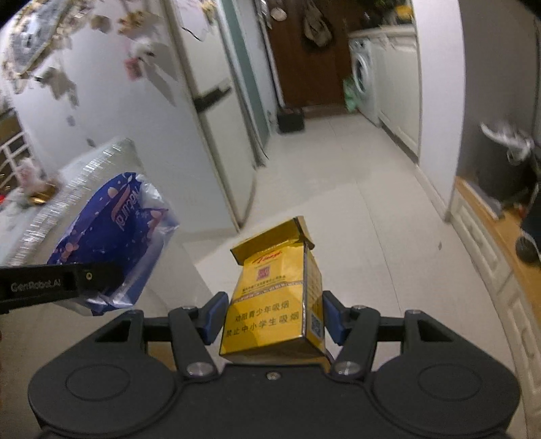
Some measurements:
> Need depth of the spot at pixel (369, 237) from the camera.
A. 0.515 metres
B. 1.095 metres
B.
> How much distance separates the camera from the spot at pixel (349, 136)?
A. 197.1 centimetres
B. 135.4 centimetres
A.
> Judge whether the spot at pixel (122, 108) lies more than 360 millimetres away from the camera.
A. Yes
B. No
A.
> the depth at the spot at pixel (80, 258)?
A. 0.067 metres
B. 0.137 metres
B.
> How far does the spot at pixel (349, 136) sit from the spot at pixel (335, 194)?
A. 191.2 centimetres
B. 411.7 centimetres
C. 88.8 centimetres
C.
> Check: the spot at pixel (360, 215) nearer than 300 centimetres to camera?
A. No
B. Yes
B.
